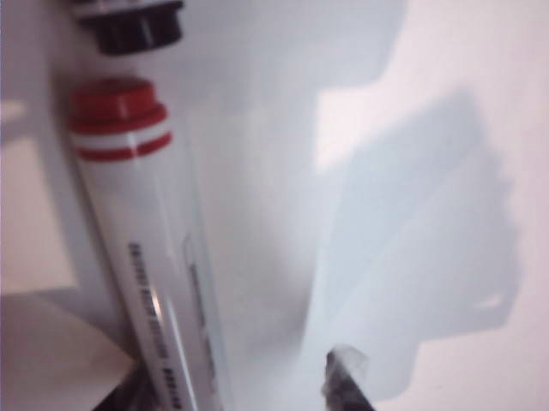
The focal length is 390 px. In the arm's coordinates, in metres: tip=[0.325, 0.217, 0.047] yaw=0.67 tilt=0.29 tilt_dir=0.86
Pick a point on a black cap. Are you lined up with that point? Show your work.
Black cap: pixel (138, 30)
Going straight down, the gripper lands at: (234, 320)
Error right in the picture ≈ -0.013 m
Error up in the picture ≈ 0.073 m
Picture right, in the arm's axes = (cos(yaw), sin(yaw)) = (cos(0.67), sin(0.67)) = (0.784, 0.621)
Picture up, in the arm's axes = (-sin(yaw), cos(yaw)) = (-0.621, 0.784)
Move = error right × picture right + error up × picture up = -0.013 × (0.784, 0.621) + 0.073 × (-0.621, 0.784) = (-0.056, 0.049) m
Goal = tip + move = (0.325, 0.217) + (-0.056, 0.049) = (0.269, 0.266) m
Distance to move = √((-0.056)² + 0.049²) = 0.074 m
Lined up (within 0.02 m)? 0.074 ≥ 0.02, so no
